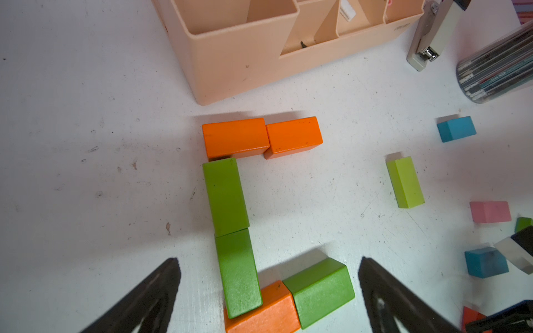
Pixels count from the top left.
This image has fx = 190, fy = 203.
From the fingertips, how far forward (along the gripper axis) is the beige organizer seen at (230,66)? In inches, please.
4.1 inches.
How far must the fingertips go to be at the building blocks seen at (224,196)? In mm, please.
77 millimeters.
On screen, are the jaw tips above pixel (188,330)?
Yes.
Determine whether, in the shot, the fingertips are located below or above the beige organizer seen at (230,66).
Below.
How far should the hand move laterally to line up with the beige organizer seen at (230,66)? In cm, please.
Left 3.0 centimeters.
